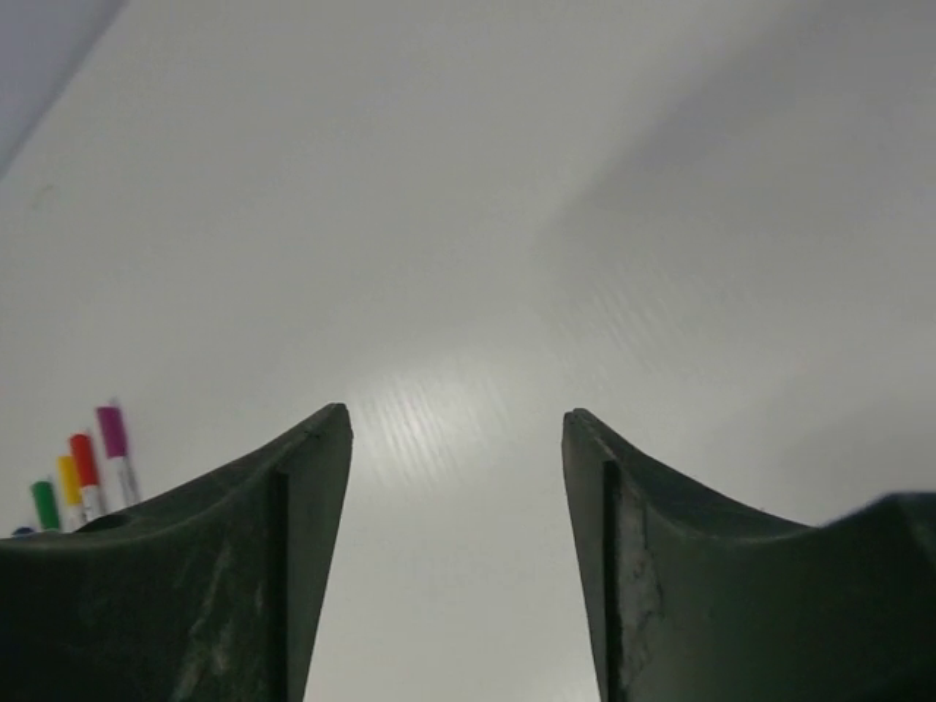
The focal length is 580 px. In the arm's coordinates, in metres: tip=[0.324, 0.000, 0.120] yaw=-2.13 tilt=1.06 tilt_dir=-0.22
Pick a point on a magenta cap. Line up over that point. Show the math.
Magenta cap: pixel (108, 416)
Where the gripper would land: (605, 406)
Gap right in the image ≈ -0.368 m
Gap up in the image ≈ -0.012 m
Image right, in the arm's axes = (cos(yaw), sin(yaw)) = (cos(-2.13), sin(-2.13)) = (-0.531, -0.848)
Image up, in the arm's axes = (-sin(yaw), cos(yaw)) = (0.848, -0.531)
Move = gap right × image right + gap up × image up = -0.368 × (-0.531, -0.848) + (-0.012) × (0.848, -0.531) = (0.185, 0.318) m
New position = tip + move = (0.324, 0.000) + (0.185, 0.318) = (0.509, 0.318) m
Distance to move = √(0.185² + 0.318²) = 0.368 m
Lined up to begin with (within 0.02 m)? 0.368 ≥ 0.02, so no
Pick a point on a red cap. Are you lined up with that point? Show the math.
Red cap: pixel (82, 452)
Where the gripper would land: (605, 406)
Gap right in the image ≈ -0.403 m
Gap up in the image ≈ -0.040 m
Image right, in the arm's axes = (cos(yaw), sin(yaw)) = (cos(-2.13), sin(-2.13)) = (-0.531, -0.848)
Image up, in the arm's axes = (-sin(yaw), cos(yaw)) = (0.848, -0.531)
Move = gap right × image right + gap up × image up = -0.403 × (-0.531, -0.848) + (-0.040) × (0.848, -0.531) = (0.180, 0.363) m
New position = tip + move = (0.324, 0.000) + (0.180, 0.363) = (0.504, 0.363) m
Distance to move = √(0.180² + 0.363²) = 0.405 m
Lined up (within 0.02 m)? 0.405 ≥ 0.02, so no
